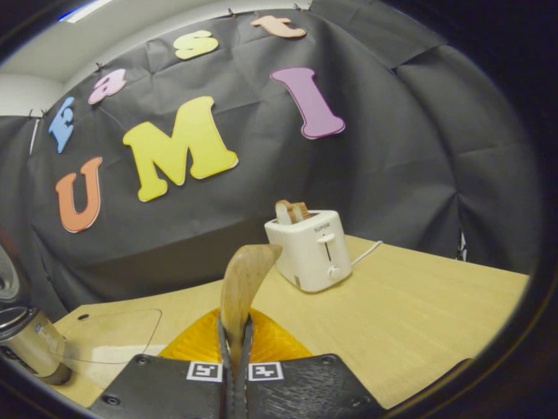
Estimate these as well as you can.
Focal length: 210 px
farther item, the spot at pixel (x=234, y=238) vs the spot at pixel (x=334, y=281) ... the spot at pixel (x=234, y=238)
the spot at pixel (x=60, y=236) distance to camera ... 51 cm
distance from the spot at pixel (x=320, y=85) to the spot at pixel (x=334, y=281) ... 66 cm
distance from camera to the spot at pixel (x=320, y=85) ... 58 cm
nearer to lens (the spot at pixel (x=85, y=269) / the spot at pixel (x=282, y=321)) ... the spot at pixel (x=282, y=321)
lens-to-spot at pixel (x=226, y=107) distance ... 57 cm
